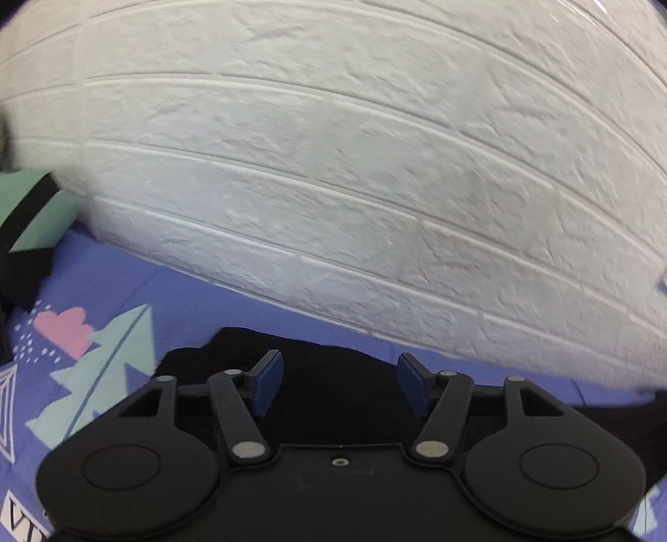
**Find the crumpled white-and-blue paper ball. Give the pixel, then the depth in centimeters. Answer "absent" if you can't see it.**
absent

**Is pixel (x=334, y=257) nearer the camera than pixel (x=478, y=140), or is it the reverse?**
pixel (x=478, y=140)

**How far off is the white brick-pattern wall seen at (x=334, y=167) from pixel (x=552, y=76)? Roughly is fine. Answer "absent" if you can't see it.**
19 centimeters

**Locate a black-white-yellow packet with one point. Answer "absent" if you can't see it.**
absent

**What is the distance between the camera and the purple patterned sheet seen at (x=125, y=300)? Roughly is fine. Answer "absent" if you can't see it.**
25 centimeters

